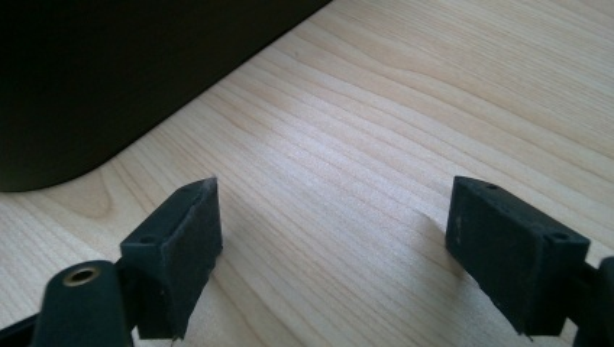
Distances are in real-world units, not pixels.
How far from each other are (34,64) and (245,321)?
92 millimetres

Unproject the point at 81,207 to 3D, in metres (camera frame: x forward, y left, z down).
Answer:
(0.111, 0.079, 0.012)

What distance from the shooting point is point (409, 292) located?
0.096 m

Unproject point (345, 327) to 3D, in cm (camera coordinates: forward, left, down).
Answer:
(9.2, -1.1, 4.5)

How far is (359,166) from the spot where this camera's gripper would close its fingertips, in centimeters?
1.5

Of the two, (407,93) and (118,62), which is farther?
(407,93)

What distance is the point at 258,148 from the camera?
0.402ft

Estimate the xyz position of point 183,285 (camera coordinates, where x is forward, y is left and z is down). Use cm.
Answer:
(6.5, 2.6, 2.3)

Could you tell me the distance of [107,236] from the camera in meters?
0.105

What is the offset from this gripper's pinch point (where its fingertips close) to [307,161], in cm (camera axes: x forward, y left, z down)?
(0.7, 0.8, -1.1)

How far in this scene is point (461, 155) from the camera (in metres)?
0.121

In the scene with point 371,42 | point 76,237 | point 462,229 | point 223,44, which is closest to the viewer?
point 462,229

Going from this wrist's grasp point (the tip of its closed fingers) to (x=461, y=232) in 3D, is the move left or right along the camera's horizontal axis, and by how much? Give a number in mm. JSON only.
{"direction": "right", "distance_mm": 32}

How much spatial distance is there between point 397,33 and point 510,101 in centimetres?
6.1

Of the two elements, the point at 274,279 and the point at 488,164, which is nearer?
the point at 274,279

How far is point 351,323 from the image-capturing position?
0.092m

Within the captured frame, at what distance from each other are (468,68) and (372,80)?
4.5 centimetres

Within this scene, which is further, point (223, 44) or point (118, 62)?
point (223, 44)

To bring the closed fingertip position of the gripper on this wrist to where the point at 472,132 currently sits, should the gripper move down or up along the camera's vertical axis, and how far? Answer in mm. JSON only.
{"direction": "up", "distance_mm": 23}

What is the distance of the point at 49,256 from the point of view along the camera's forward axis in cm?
10.2

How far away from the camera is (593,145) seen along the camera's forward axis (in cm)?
12.3

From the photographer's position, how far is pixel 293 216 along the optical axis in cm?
10.9

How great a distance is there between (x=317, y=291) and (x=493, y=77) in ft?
0.399

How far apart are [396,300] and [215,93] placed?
107 mm

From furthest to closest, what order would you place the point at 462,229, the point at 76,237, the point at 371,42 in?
the point at 371,42 → the point at 76,237 → the point at 462,229

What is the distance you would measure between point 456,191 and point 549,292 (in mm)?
31

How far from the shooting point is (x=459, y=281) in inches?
3.85
